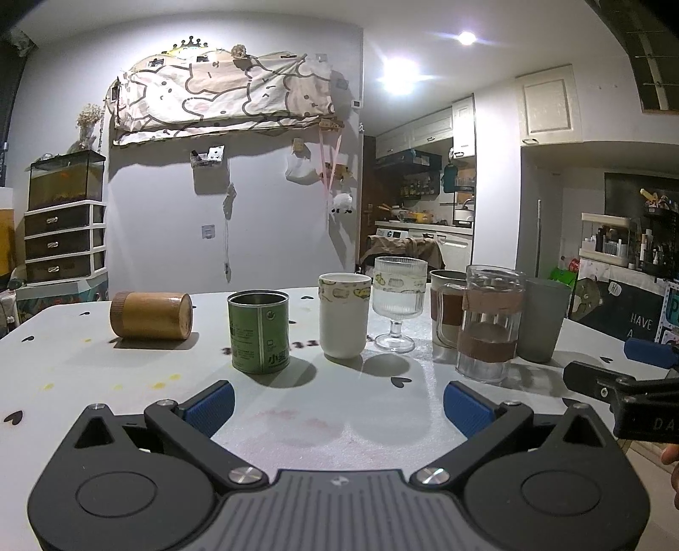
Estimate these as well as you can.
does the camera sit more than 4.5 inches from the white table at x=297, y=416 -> yep
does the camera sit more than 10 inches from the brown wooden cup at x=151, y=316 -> yep
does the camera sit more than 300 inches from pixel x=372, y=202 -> nope
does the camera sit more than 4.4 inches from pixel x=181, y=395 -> yep
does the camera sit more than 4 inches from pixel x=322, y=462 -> yep
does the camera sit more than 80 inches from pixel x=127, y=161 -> nope
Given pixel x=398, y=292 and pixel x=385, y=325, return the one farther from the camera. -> pixel x=385, y=325
